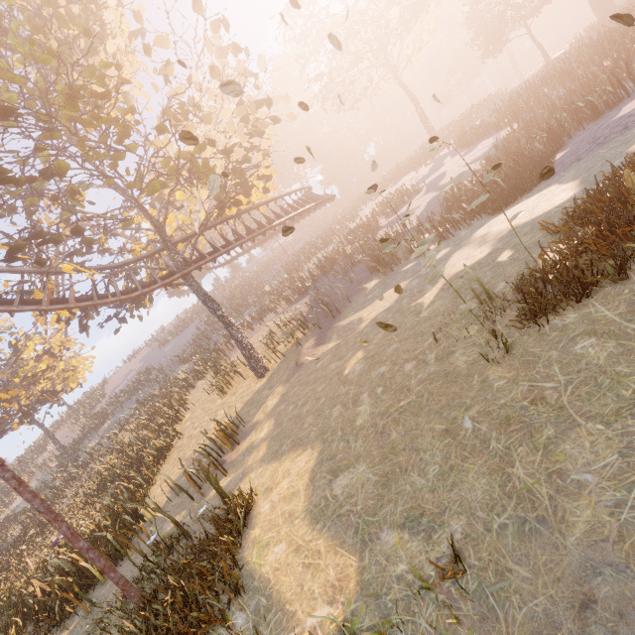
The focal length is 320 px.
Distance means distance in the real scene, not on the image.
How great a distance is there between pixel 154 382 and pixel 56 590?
27615 millimetres

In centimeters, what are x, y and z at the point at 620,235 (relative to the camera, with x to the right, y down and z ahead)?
(435, -117, 455)

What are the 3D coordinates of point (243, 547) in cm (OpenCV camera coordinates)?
(-126, 391, 540)

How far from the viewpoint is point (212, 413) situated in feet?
55.8

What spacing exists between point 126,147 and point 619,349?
14262mm

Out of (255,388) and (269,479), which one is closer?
(269,479)

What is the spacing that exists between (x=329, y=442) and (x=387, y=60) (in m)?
41.3

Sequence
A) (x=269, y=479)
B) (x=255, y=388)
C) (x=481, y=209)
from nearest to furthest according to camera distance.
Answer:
(x=269, y=479) < (x=481, y=209) < (x=255, y=388)

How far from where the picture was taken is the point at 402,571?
3.38 m

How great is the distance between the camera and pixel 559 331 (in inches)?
171

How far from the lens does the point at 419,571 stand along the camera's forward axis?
3.26 m

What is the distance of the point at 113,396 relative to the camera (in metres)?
43.2

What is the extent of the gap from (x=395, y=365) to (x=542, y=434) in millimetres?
3743

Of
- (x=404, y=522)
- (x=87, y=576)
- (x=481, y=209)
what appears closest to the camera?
(x=404, y=522)

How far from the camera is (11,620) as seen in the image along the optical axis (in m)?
9.52

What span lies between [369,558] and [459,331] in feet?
13.8

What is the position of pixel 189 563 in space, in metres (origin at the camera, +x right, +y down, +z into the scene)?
(-2.39, 4.58, 5.92)

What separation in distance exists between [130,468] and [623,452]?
21.4 meters

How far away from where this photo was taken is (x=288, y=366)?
15.0 metres

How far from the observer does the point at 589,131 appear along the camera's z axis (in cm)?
1234

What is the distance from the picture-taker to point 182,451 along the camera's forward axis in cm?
1553

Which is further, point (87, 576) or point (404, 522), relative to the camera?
point (87, 576)

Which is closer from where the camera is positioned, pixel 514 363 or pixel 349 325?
pixel 514 363
